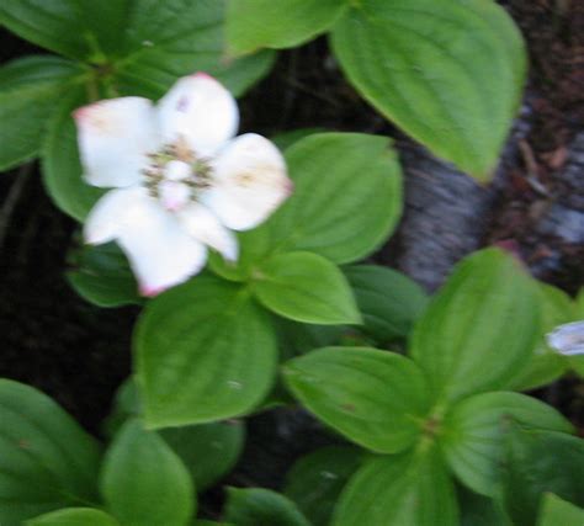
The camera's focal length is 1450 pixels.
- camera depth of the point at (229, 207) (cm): 22.1
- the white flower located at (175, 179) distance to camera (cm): 22.0
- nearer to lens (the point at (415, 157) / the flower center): flower center
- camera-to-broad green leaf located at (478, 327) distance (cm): 24.8
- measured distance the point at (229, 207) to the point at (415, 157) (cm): 8.3
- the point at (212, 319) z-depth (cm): 24.2
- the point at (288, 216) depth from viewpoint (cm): 24.7
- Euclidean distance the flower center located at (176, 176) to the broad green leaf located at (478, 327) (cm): 6.2
